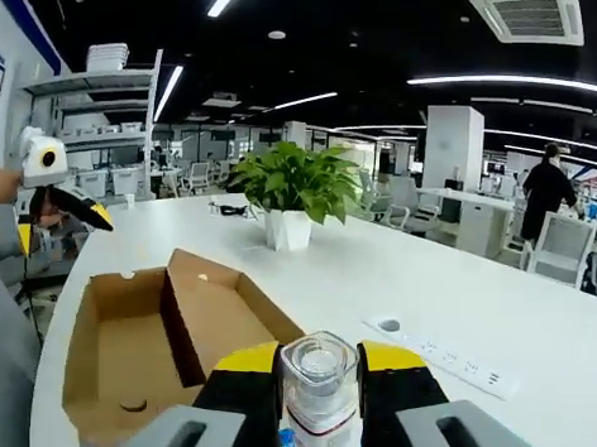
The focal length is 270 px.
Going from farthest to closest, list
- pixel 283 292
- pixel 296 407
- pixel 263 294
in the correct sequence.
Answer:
pixel 283 292
pixel 263 294
pixel 296 407

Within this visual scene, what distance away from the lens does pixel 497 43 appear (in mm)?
1902

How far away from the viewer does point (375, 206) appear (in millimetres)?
3770

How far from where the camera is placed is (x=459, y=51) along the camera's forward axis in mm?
2450

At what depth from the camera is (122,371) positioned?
27.6 cm

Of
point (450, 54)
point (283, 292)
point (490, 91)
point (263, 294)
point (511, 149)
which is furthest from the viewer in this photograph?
point (511, 149)

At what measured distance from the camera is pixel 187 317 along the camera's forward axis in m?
0.310

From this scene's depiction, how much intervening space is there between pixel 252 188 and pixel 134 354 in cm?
59.3

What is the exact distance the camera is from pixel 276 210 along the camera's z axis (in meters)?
0.755

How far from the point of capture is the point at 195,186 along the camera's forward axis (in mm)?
5600

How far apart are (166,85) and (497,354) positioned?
5876mm

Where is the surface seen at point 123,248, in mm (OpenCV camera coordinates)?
(-582, 78, 743)

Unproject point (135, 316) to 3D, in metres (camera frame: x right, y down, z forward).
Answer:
(-0.307, 0.170, 0.409)

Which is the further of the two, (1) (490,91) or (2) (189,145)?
(2) (189,145)

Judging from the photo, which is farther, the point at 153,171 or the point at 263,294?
the point at 153,171

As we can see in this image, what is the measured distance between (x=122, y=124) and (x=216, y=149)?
143.85 inches

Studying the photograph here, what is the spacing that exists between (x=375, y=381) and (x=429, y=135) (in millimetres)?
5992

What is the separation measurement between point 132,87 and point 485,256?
4313 mm

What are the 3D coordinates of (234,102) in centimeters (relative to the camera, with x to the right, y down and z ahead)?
(-156.5, -287.6, 580.0)

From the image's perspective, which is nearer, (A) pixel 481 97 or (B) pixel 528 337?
(B) pixel 528 337

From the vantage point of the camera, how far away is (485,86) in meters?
3.397

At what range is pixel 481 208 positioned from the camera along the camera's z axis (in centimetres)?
248.8

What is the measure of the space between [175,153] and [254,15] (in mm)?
4625
